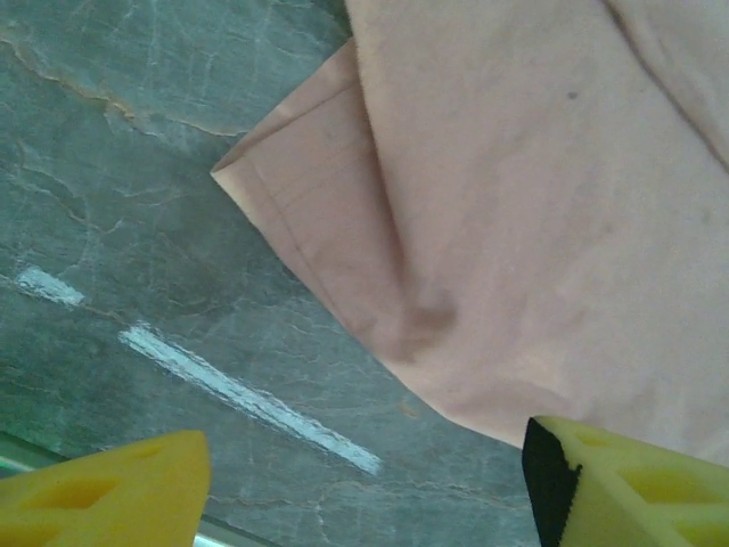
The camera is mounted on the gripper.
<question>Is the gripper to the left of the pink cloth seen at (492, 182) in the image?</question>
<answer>Yes.</answer>
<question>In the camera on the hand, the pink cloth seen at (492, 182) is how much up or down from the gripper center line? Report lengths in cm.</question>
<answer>Offset is 2.2 cm up.</answer>
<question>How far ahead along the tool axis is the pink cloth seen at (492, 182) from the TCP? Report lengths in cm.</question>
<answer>About 12.9 cm.</answer>
